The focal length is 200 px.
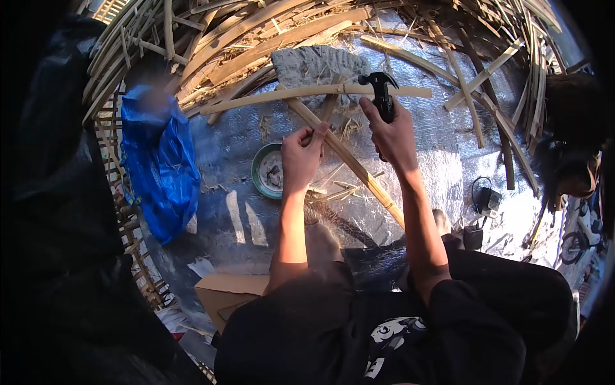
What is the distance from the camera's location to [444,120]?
0.40m

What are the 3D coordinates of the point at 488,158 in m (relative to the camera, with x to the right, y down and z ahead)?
(0.495, -0.087, 0.390)

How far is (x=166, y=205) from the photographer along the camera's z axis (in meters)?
0.50

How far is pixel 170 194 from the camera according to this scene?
0.45 metres

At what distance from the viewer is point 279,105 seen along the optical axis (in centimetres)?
46.2

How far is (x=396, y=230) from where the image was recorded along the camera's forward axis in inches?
18.15

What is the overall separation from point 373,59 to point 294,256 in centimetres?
49.7

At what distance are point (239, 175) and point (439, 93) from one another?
0.58 metres

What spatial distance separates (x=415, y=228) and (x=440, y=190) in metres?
0.20

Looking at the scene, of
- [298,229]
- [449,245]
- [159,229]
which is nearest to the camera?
[298,229]

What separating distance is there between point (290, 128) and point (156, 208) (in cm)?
53.6

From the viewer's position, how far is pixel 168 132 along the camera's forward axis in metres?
0.43

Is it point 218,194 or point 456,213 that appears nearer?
point 456,213

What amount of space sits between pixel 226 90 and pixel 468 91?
2.217ft

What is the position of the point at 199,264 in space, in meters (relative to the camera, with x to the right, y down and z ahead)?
(-0.403, 0.264, 0.568)

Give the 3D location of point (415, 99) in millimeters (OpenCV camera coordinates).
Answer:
(249, -220, 402)

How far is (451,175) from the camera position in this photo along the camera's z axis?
0.41 metres

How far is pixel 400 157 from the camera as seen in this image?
10.92 inches

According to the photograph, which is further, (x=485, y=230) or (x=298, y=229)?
(x=485, y=230)

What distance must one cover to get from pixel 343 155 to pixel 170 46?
0.59m

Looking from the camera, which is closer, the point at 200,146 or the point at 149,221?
the point at 200,146

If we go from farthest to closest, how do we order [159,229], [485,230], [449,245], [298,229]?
[159,229] > [485,230] > [449,245] > [298,229]

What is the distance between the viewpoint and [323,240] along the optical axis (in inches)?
18.44
